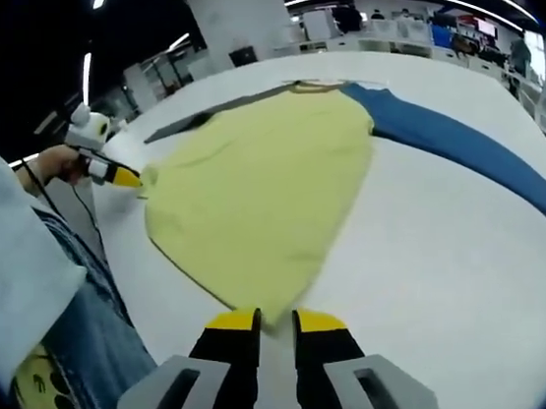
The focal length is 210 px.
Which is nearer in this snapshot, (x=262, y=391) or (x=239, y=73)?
(x=262, y=391)

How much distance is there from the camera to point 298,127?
0.910 feet

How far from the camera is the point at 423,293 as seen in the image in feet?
0.320

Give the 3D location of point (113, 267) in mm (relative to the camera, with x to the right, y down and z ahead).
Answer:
(-206, 78, 201)

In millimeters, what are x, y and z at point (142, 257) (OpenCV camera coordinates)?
(-149, 57, 197)

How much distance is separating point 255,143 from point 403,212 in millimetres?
209

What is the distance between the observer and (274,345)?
0.106 metres

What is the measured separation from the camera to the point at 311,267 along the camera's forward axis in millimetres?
134

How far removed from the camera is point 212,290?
5.67 inches

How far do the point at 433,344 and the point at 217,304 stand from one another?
15.0 cm

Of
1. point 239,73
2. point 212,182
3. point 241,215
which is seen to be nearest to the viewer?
point 241,215

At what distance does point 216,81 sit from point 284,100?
2.904 ft

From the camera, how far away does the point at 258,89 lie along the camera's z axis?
51.8 cm

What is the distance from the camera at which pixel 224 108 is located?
468 millimetres

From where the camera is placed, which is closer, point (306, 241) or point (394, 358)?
point (394, 358)

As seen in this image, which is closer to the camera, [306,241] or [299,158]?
[306,241]

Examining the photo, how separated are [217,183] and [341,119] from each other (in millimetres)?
187

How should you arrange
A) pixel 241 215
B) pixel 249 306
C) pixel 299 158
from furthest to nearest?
1. pixel 299 158
2. pixel 241 215
3. pixel 249 306

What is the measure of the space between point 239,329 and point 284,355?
1.76 inches

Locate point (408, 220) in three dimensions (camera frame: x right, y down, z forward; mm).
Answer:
(105, 11, 137)

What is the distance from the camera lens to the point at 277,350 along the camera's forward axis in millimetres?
104

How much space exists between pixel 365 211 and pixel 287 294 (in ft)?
0.290

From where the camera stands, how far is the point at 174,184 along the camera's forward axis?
0.888ft
